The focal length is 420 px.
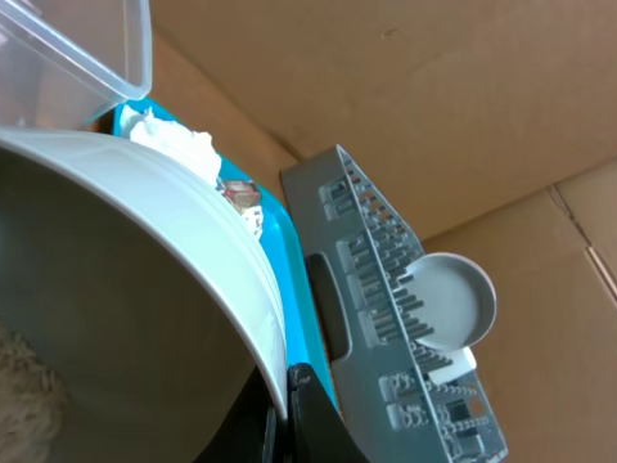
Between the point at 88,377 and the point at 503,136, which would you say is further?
the point at 503,136

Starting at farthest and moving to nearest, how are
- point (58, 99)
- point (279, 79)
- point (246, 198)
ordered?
point (279, 79)
point (246, 198)
point (58, 99)

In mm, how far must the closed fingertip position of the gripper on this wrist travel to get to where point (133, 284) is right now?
60

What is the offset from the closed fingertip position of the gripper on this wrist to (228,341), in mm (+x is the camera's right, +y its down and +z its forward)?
(-17, -3, 24)

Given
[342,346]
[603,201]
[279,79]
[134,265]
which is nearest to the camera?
[134,265]

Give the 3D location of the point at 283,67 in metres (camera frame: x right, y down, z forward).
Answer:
(-0.038, -0.245, 0.624)

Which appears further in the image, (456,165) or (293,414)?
(456,165)

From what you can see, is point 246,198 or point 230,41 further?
point 230,41

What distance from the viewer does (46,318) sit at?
0.132 metres

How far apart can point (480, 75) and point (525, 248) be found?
0.613 m

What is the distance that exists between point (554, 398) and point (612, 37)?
78.8 cm

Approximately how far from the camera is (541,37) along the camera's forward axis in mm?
702

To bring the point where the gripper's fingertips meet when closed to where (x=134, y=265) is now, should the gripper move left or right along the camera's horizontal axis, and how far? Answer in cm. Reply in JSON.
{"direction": "left", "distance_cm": 4.6}

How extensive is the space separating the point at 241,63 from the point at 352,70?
17.8 centimetres

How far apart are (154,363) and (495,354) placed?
3.789ft

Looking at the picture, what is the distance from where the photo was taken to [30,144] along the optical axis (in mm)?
64

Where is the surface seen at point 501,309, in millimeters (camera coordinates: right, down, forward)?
(518, 209, 1148)

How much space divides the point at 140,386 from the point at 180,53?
0.526 metres

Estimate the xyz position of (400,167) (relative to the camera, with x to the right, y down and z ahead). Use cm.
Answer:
(19.8, -13.8, 92.3)

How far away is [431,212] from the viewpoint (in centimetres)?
113.5

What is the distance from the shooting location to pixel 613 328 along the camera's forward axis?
1025mm

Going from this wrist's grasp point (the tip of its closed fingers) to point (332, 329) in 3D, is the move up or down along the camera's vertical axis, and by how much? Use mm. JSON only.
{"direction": "down", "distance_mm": 97}

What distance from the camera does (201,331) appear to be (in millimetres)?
124

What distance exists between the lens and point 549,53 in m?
0.738

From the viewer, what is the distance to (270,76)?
0.631 metres

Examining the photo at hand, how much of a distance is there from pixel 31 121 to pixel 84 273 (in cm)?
15.5

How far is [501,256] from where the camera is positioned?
3.919ft
